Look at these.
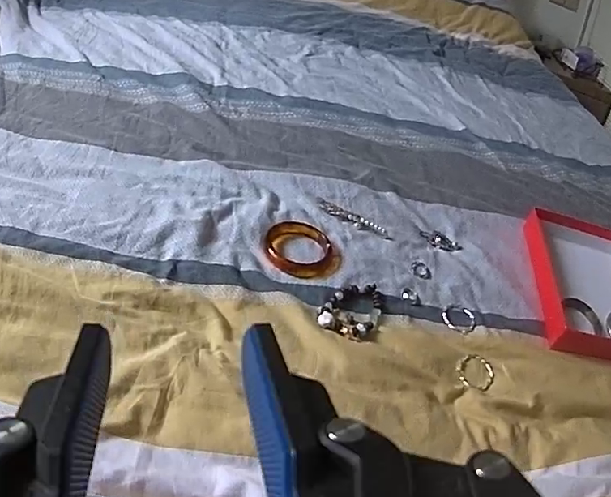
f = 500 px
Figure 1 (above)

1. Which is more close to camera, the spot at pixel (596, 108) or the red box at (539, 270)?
red box at (539, 270)
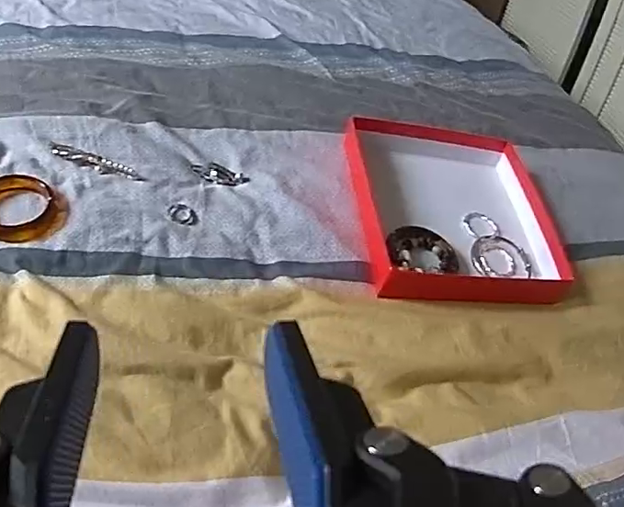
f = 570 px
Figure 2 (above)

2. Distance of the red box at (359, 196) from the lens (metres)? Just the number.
0.541
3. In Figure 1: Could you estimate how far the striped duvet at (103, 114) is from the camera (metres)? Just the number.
0.656
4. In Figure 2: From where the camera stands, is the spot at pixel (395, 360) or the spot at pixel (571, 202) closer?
spot at pixel (395, 360)
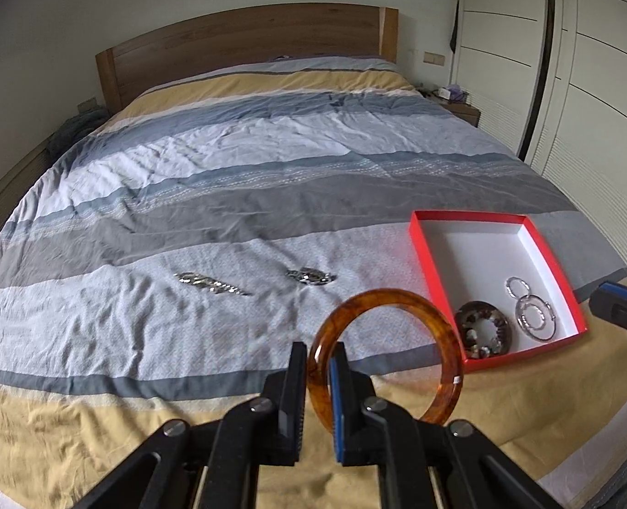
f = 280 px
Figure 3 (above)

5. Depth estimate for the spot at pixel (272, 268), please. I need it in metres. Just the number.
0.338
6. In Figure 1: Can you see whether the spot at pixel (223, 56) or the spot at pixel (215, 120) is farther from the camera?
spot at pixel (223, 56)
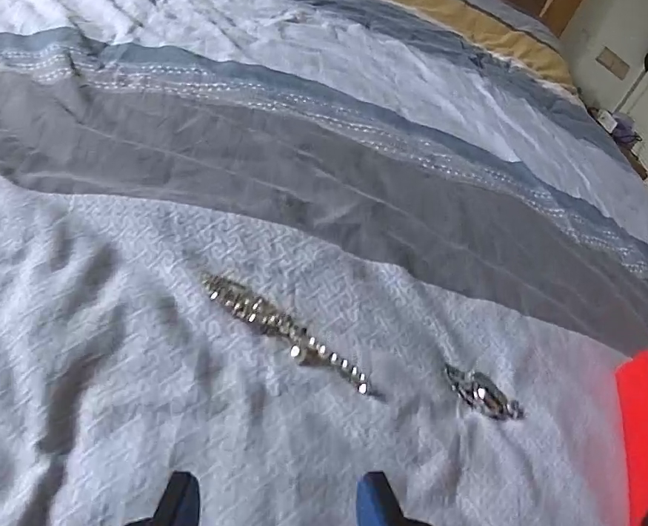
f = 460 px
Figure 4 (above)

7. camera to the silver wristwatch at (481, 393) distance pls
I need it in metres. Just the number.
0.236
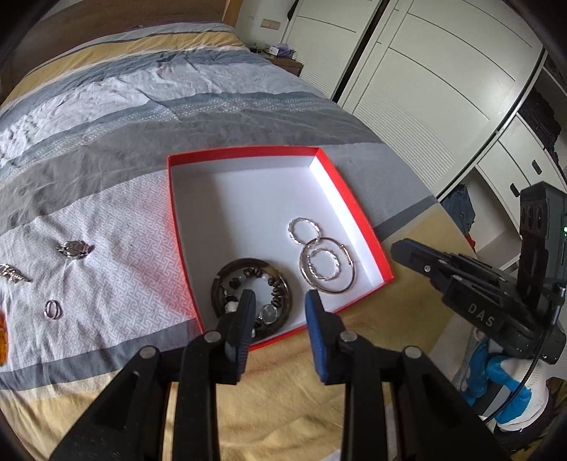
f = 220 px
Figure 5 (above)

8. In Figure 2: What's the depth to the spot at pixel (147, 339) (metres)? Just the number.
0.384
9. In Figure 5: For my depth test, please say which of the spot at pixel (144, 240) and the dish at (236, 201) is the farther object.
dish at (236, 201)
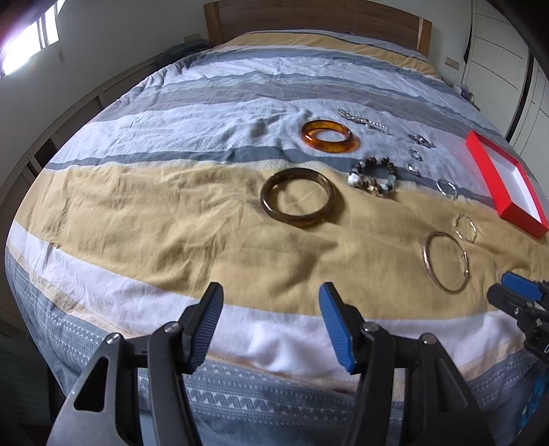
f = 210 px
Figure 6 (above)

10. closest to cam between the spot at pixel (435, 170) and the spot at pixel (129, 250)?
spot at pixel (129, 250)
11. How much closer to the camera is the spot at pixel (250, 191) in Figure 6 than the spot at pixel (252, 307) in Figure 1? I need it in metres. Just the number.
0.245
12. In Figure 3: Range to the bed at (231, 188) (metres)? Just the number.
0.482
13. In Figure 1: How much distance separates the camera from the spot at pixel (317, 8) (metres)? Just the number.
1.276
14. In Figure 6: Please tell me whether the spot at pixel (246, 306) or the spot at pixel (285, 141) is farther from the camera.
spot at pixel (285, 141)
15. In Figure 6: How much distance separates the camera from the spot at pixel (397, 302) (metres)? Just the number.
0.143
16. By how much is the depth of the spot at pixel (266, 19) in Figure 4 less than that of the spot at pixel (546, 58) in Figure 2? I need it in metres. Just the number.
1.197
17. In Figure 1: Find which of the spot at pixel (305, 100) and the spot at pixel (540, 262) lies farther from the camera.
spot at pixel (305, 100)
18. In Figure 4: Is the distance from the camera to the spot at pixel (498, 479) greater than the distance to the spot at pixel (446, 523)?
Yes.
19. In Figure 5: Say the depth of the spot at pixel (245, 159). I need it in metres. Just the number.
0.254
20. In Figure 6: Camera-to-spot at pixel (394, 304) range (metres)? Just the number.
0.142
